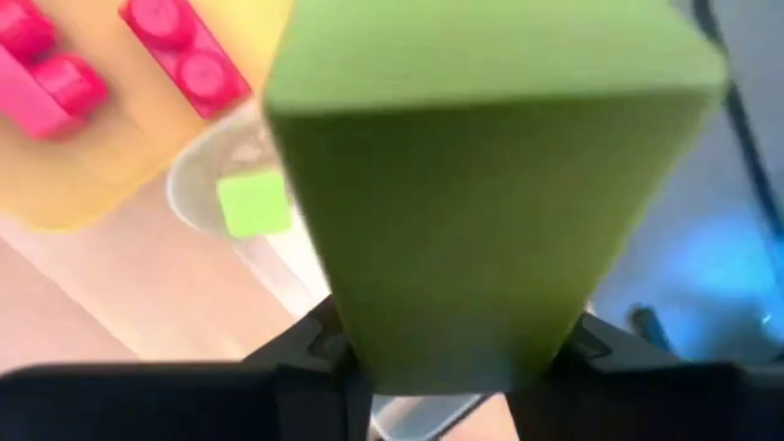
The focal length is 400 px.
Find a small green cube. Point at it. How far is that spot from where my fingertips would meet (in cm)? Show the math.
Where the fingertips would meet: pixel (430, 288), depth ≈ 10.9 cm
Small green cube: pixel (254, 202), depth ≈ 18.7 cm
Ahead = object depth − fingertip depth = 18.7 − 10.9 = 7.8 cm
Right of the fingertips ≈ -7.5 cm
Down from the fingertips ≈ -2.7 cm
Total distance = √(ahead² + right² + down²) = √(7.8² + (-7.5)² + (-2.7)²) = 11.2 cm
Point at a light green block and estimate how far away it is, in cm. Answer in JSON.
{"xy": [478, 184], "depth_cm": 4.1}
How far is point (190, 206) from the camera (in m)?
0.180
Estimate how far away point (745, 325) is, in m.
1.723
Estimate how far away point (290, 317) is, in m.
0.269
